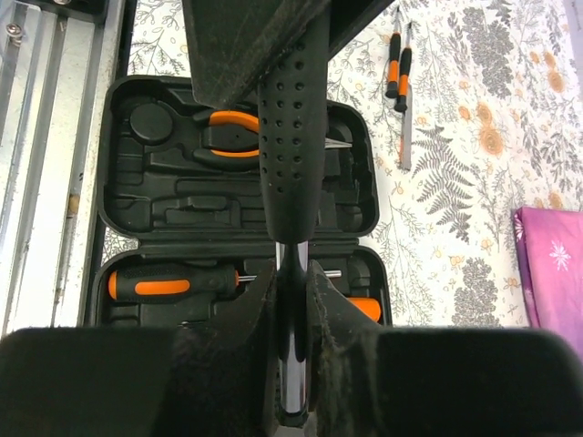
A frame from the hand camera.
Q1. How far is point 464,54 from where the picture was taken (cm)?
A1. 51.5 cm.

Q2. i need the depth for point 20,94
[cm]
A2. 29.4 cm.

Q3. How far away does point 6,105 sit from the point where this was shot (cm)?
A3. 28.8 cm.

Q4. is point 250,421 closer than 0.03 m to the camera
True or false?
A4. False.

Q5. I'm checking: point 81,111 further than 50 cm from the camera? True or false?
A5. False.

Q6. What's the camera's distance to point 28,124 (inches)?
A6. 11.5 in.

